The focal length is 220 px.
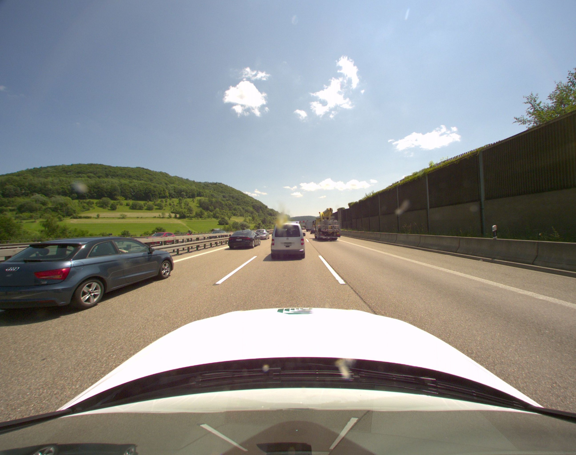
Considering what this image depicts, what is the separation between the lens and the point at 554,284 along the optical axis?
5.41 meters

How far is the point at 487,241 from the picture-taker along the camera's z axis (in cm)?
946

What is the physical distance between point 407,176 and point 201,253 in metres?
18.6

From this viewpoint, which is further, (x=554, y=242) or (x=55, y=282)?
(x=554, y=242)

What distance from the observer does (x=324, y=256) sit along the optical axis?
11.5 m

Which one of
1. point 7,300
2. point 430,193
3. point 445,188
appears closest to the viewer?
point 7,300

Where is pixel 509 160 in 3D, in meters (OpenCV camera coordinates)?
(10.37, -3.09, 10.25)

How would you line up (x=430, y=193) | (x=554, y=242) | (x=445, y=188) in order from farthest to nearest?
(x=430, y=193) → (x=445, y=188) → (x=554, y=242)

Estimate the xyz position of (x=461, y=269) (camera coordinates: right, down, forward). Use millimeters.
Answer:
(5953, 1485, 7572)

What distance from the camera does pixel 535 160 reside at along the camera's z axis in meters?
9.20

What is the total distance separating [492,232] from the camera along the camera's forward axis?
9196 mm

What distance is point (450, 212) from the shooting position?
14.4 metres

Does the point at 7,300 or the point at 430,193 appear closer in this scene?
the point at 7,300

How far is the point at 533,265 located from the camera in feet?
23.9

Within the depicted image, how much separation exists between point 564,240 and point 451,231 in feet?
19.9

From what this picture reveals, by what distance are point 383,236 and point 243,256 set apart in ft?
47.9

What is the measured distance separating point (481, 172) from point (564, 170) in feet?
12.3

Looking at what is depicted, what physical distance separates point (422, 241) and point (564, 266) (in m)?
7.70

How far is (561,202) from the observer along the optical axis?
8.33 metres

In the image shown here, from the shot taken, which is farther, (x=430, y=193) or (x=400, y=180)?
(x=400, y=180)

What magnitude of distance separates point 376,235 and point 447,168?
31.8 feet

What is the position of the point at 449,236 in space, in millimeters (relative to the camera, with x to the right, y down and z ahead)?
(8675, 541, 11919)

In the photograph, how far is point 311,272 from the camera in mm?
7335
